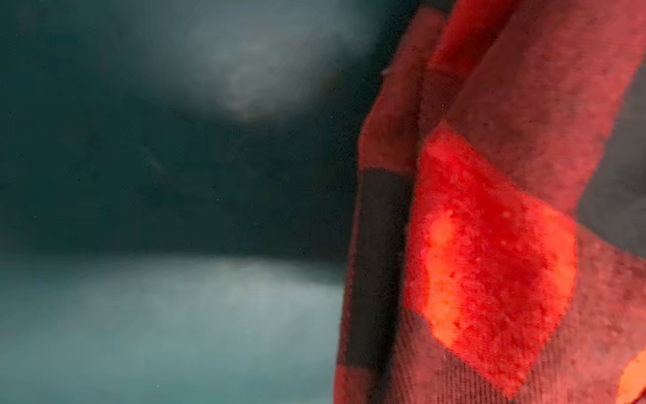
How far from the camera would you say the spot at x=324, y=71 is in millimetres? Answer: about 99 mm
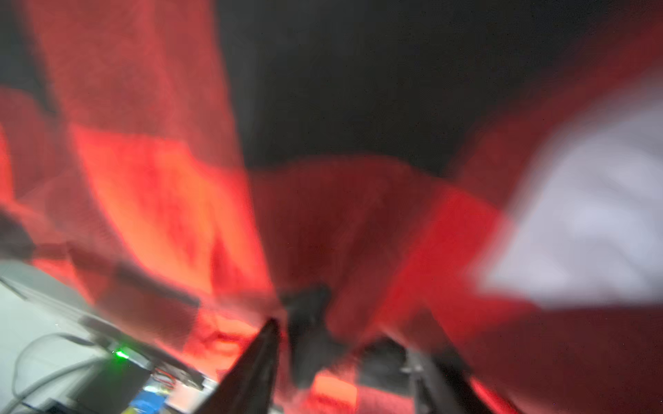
How far from the camera would you say the spot at x=71, y=155 is in millimetres? Answer: about 64 mm
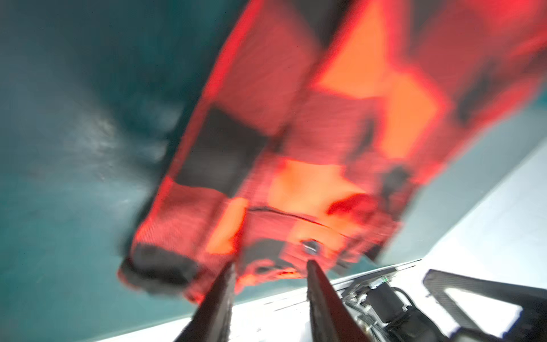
How far from the camera would you say the spot at x=48, y=244 is in millimetres? Answer: about 93 mm
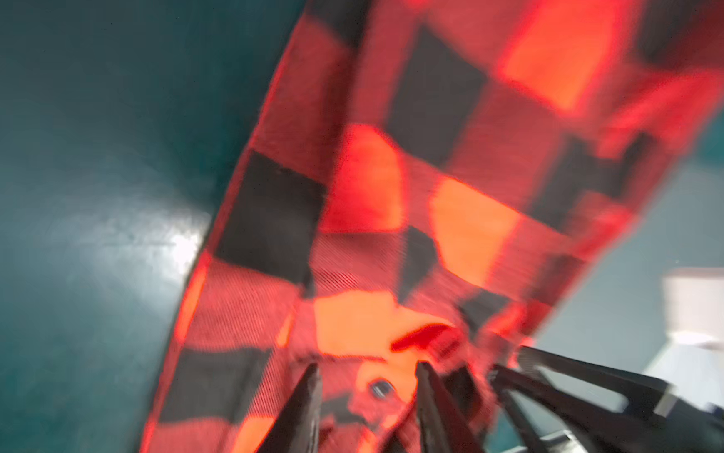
How far from the camera would you say the spot at x=283, y=245 is in millimetres? Answer: about 122 mm
